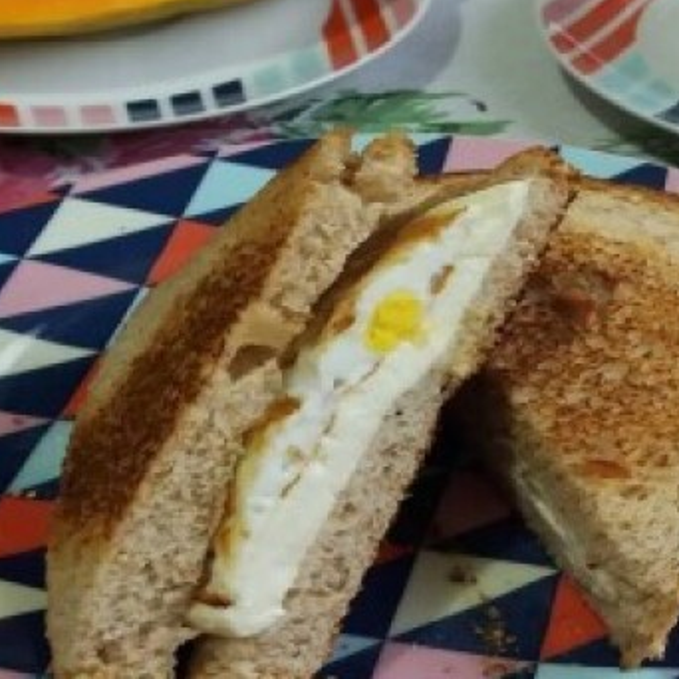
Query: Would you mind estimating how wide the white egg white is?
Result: Around 21 millimeters.
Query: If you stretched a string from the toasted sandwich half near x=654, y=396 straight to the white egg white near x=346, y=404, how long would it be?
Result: Around 64 millimeters.
